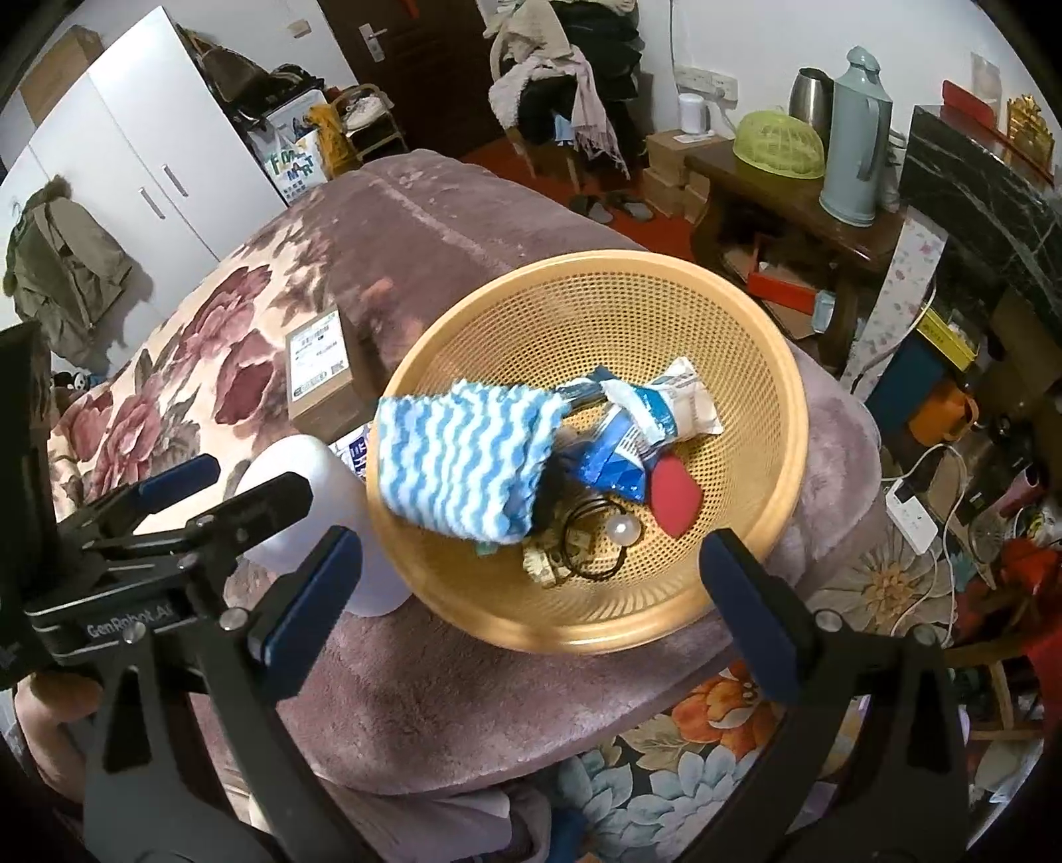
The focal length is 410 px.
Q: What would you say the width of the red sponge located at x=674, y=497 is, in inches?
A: 1.4in.
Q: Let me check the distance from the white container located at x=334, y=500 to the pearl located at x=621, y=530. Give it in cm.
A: 19.0cm.
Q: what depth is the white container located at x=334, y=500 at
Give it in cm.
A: 23.8cm.
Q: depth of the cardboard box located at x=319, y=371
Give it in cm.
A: 40.1cm.
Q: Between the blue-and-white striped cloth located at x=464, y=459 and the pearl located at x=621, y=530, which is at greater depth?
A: The pearl.
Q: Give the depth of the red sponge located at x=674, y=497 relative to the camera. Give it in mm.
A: 252mm.
